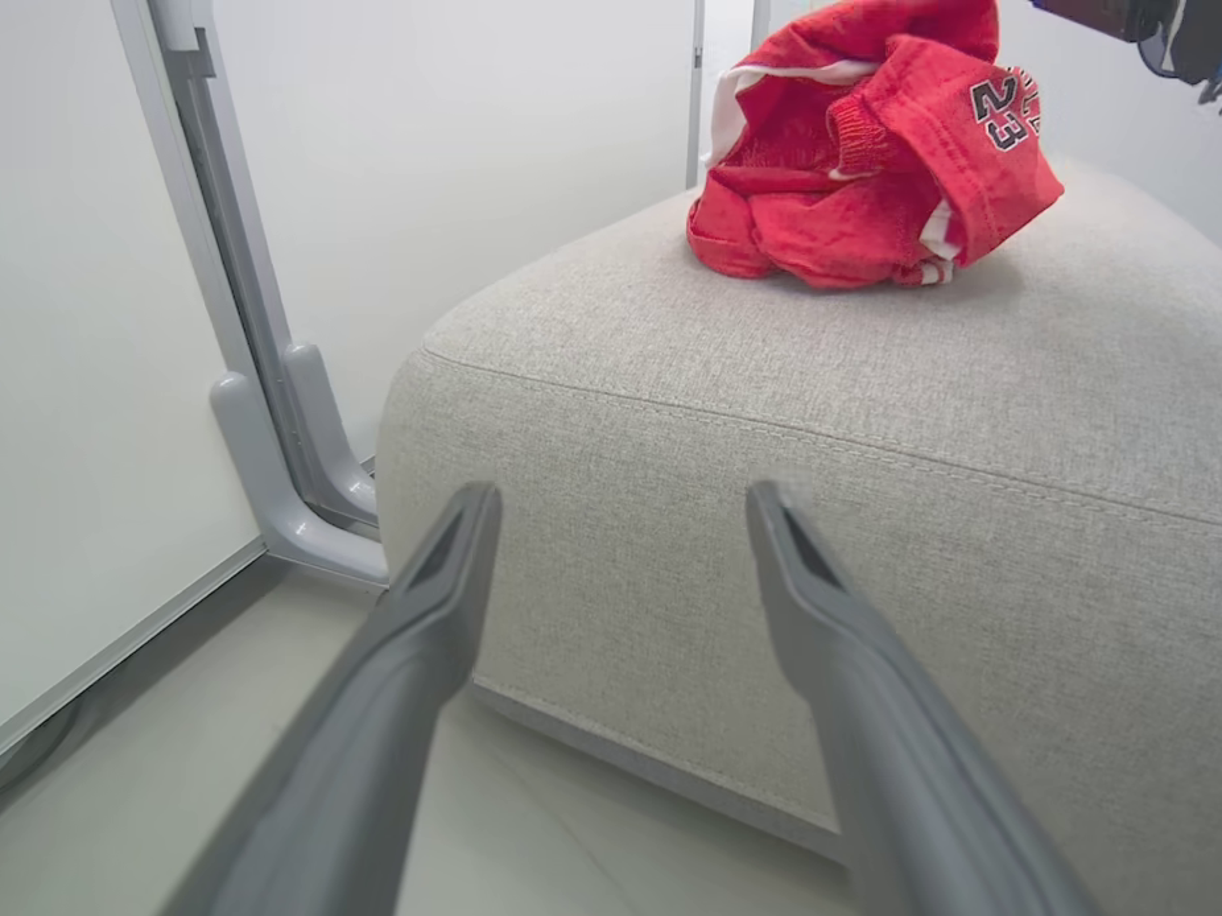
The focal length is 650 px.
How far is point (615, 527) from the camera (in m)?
0.32
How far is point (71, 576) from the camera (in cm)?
47.1
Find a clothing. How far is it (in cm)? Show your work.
Location: (867, 147)
Endpoints: (711, 145), (1040, 145)
Size in pixels = 1040 - 711 = 329 px
Physical size ≈ 17.4 cm
Depth = focal length * physical size / size in pixels = 650 * 17.4 / 329 = 34.4 cm
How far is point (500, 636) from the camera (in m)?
0.40
